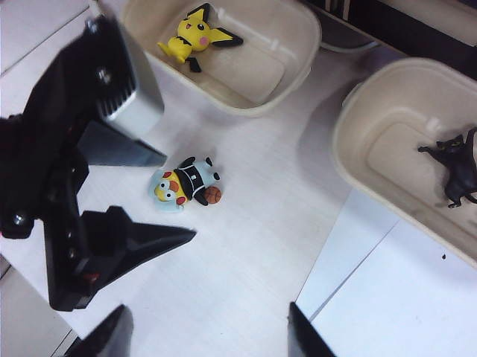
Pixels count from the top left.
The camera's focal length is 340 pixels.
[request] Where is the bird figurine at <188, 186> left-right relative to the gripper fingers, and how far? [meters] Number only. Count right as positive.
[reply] -0.042
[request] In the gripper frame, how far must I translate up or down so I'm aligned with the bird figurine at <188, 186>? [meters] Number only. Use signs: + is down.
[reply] 0.077
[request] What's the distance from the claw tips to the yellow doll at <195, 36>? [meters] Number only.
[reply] 0.307
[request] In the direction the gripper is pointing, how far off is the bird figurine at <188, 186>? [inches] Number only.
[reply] 7.1
